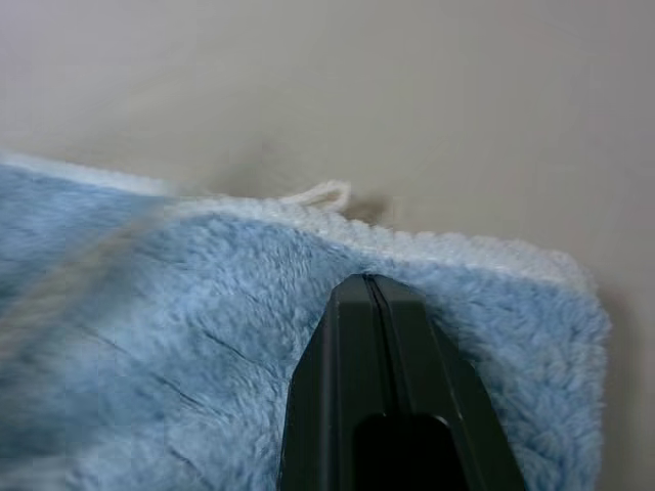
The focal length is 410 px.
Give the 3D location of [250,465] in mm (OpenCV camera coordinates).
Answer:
(-13, 40, 71)

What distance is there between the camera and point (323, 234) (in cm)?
10.0

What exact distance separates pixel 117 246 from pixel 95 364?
0.030 m

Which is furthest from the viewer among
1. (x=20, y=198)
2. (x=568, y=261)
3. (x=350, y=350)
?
(x=20, y=198)

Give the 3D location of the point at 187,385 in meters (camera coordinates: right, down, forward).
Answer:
(-0.029, 0.030, 0.085)

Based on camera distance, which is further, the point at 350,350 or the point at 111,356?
the point at 111,356

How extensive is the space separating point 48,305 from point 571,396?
11.6cm

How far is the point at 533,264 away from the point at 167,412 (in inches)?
3.34

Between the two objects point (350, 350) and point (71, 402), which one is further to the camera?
point (71, 402)

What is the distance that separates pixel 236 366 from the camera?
0.085 meters

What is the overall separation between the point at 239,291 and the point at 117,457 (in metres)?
0.041

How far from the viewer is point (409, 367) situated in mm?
62

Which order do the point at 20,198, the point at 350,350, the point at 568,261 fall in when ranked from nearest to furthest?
the point at 350,350 → the point at 568,261 → the point at 20,198

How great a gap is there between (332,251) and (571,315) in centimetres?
5.2

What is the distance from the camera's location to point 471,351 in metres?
0.079

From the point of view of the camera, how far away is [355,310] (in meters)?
0.076

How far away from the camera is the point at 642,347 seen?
0.262 ft

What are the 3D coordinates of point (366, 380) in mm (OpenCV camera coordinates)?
(7, 21, 60)

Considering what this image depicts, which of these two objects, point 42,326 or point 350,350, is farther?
point 42,326

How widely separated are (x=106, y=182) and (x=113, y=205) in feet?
0.047

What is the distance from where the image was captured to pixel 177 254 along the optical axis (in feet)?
0.334

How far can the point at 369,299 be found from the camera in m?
0.081

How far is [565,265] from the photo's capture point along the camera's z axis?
3.44 inches
